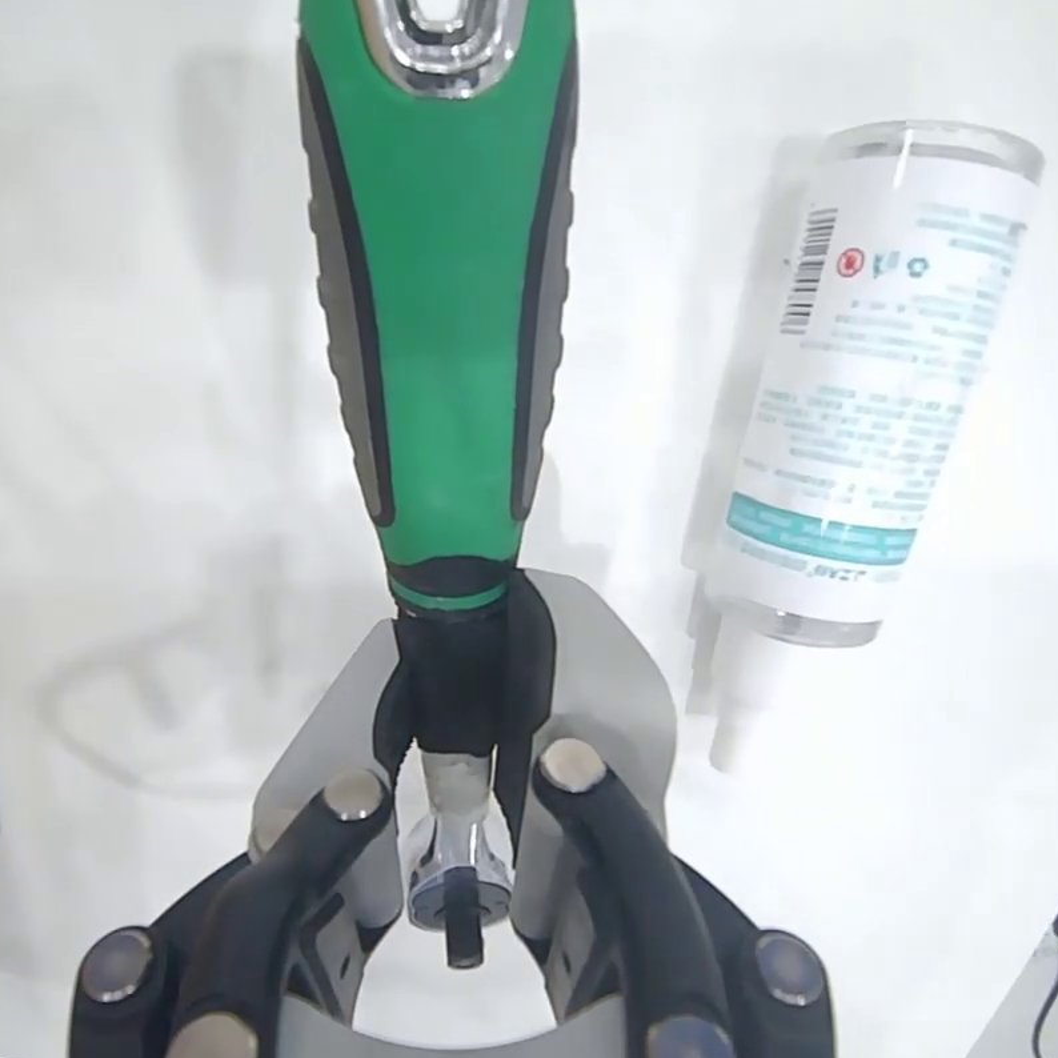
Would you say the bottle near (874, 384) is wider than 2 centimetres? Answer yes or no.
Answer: Yes.
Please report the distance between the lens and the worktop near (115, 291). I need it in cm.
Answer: 14.4 centimetres.
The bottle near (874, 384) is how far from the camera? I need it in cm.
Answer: 11.6 centimetres.
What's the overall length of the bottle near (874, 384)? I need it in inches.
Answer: 4.7 inches.
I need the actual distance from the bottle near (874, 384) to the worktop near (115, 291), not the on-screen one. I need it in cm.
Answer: 16.3 centimetres.
